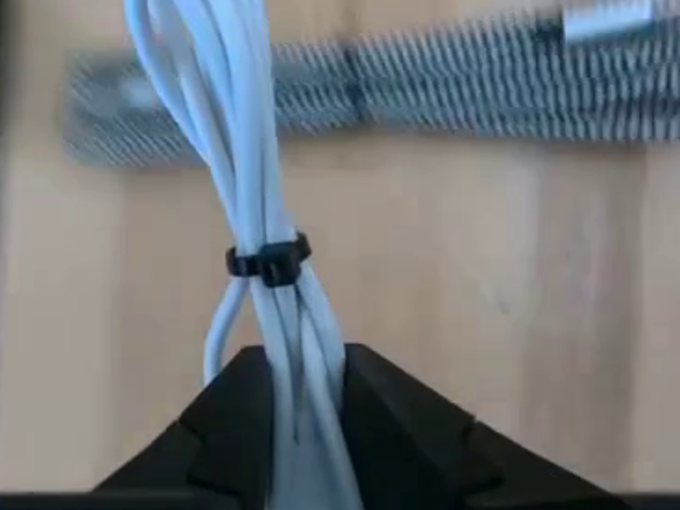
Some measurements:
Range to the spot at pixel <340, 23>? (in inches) 6.5
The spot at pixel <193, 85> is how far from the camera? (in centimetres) 10.0
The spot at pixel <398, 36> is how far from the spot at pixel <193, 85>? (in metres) 0.081
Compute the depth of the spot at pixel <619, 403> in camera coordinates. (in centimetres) 15.3
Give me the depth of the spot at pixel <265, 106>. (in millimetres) 102
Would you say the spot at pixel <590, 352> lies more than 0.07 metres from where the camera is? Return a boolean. True
